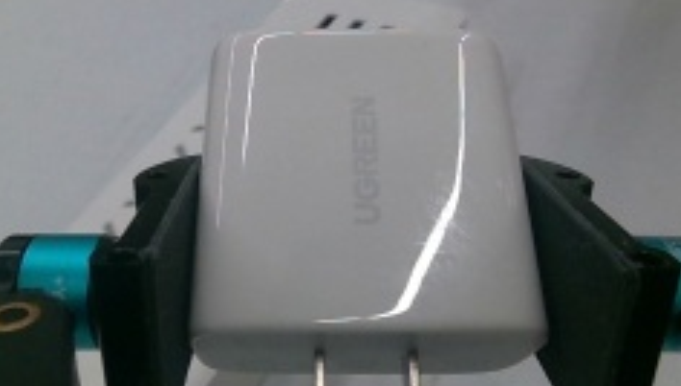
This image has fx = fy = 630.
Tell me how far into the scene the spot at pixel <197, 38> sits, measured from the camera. Looks like 34.1 centimeters.
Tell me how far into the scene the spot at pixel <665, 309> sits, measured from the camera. Looks like 7.2 centimeters.
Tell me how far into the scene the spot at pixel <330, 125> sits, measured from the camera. Looks like 10.0 centimeters.
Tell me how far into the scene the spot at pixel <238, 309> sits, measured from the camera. Looks like 8.5 centimeters.
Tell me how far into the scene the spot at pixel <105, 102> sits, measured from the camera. Looks like 31.8 centimeters.
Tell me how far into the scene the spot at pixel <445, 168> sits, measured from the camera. Looks like 9.7 centimeters.
